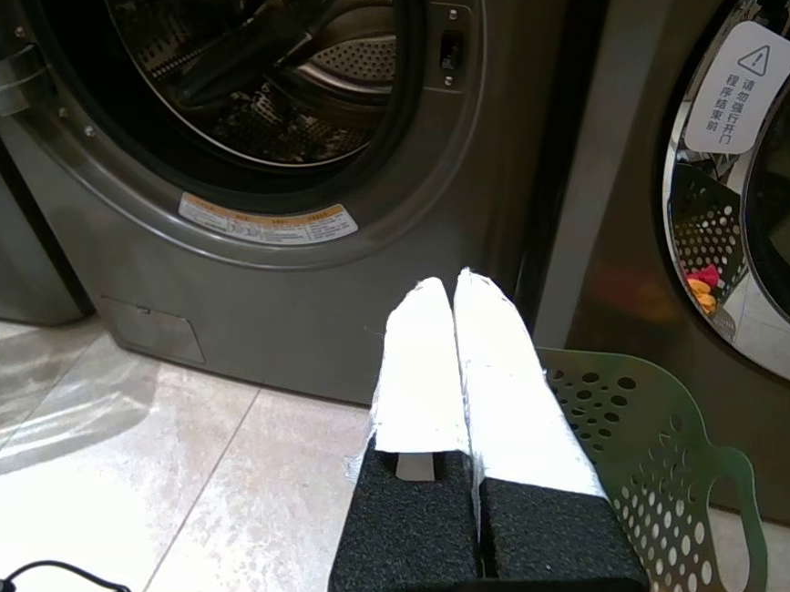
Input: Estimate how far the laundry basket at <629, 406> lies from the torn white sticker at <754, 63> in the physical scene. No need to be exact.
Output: 380 millimetres.
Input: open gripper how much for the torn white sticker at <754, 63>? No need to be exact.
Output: 54 millimetres.
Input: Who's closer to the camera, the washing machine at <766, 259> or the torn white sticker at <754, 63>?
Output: The torn white sticker.
